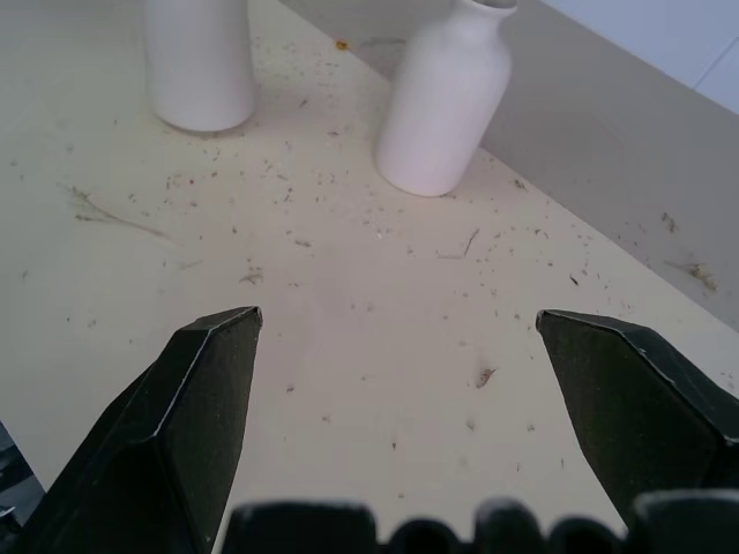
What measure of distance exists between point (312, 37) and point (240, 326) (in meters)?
0.478

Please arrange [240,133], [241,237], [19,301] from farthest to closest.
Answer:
[240,133] > [241,237] > [19,301]

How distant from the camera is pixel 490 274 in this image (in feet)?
1.136

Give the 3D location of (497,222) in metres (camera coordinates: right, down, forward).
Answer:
(0.111, -0.044, 0.382)

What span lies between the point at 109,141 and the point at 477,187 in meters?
0.295

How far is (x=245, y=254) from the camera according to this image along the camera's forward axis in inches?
11.87

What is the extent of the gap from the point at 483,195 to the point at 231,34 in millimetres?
234

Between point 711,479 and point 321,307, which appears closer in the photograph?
point 711,479

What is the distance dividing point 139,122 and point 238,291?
0.561 feet

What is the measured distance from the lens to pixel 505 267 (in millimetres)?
354

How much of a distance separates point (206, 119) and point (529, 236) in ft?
0.896

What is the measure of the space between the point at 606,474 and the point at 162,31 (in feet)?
1.124

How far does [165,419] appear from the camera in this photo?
2.40 inches

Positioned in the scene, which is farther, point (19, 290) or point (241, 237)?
point (241, 237)

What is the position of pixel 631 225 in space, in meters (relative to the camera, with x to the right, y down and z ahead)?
(0.250, -0.046, 0.427)

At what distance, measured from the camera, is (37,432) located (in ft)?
0.699

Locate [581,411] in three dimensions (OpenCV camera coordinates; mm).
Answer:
(42, 26, 87)

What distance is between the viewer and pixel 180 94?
0.326 meters

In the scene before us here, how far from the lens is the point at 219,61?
1.035 ft

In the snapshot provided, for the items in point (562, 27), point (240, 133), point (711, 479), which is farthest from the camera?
point (562, 27)

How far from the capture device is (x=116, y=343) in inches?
9.69

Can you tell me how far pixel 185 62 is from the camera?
31.0 centimetres

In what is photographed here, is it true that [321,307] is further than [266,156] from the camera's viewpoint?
No
